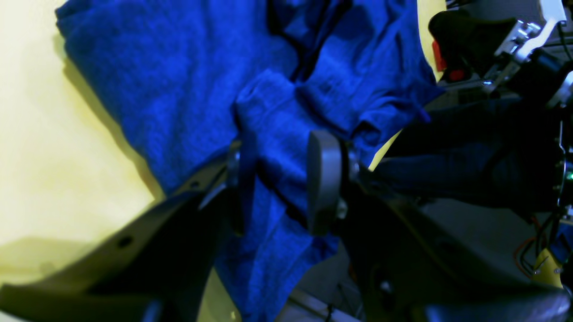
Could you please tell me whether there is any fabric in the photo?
Yes, there is a piece of crumpled fabric in the photo.
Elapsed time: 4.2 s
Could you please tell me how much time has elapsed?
4.2 s
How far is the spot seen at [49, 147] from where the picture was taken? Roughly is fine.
The spot seen at [49, 147] sits about 4 in away.
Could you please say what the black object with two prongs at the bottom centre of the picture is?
It is a black two-fingered gripper.
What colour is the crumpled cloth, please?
Dark blue
